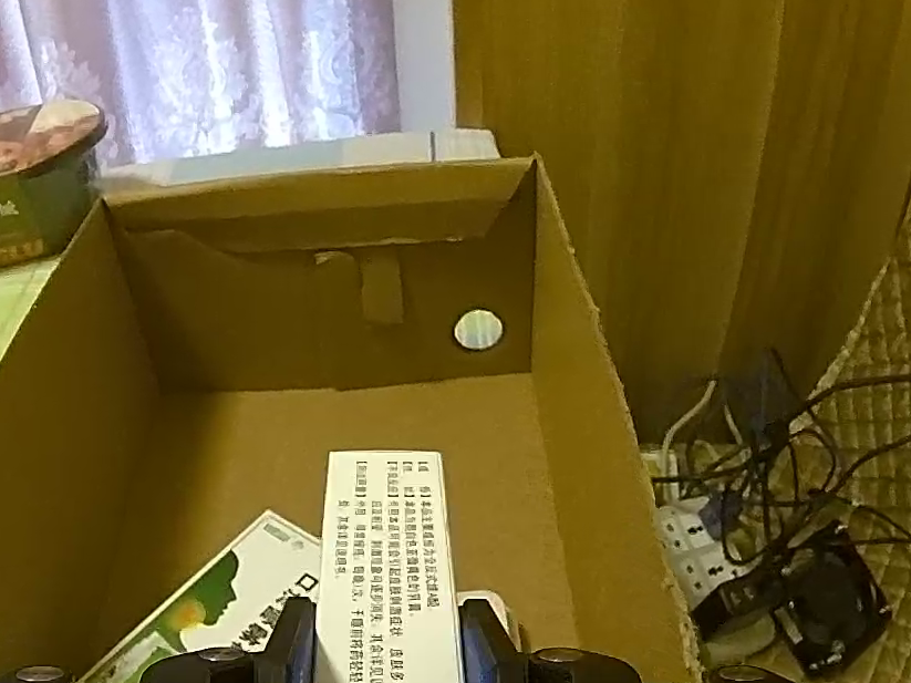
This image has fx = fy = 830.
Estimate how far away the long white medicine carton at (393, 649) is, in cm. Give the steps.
Physical size ≈ 2.1 cm
Edges: (317, 649), (459, 649)
Apparent size = 459 - 317 = 142 px
Depth = focal length * physical size / apparent size = 830 * 2.1 / 142 = 12.3 cm
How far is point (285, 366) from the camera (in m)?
0.45
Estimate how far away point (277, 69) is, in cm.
147.7
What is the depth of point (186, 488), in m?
0.41
